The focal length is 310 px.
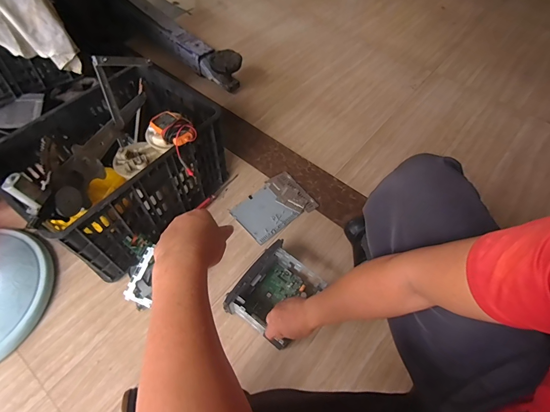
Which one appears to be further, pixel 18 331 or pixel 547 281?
pixel 18 331

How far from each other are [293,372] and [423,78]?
1.386 m

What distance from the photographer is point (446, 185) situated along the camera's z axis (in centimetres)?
45.2

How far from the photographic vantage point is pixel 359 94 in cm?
131.1

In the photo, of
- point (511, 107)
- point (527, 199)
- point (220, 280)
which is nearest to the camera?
point (220, 280)

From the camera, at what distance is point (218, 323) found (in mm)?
807

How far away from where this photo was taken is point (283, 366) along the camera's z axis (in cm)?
75.0

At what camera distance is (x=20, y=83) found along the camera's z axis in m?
0.894

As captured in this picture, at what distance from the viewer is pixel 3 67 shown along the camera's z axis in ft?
2.773

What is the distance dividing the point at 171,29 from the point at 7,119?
0.748m

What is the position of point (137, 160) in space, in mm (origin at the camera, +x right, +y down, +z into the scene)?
(-344, -114, 777)

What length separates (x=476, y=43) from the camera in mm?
1621

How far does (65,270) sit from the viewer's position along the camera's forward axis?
873mm

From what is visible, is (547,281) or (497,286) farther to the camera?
(497,286)

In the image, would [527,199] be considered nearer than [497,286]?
No

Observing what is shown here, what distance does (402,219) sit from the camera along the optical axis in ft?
1.613

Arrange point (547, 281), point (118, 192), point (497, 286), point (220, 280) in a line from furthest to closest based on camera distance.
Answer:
point (220, 280) > point (118, 192) > point (497, 286) > point (547, 281)

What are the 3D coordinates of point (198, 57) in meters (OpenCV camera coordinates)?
(-0.313, -0.605, 1.268)

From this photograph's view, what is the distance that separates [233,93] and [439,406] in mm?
1212

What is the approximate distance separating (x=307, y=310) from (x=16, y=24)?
3.179 feet

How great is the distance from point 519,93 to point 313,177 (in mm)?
1112

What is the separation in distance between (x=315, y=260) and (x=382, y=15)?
1.788 metres

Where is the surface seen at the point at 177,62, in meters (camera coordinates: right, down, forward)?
(-0.428, -0.630, 1.371)
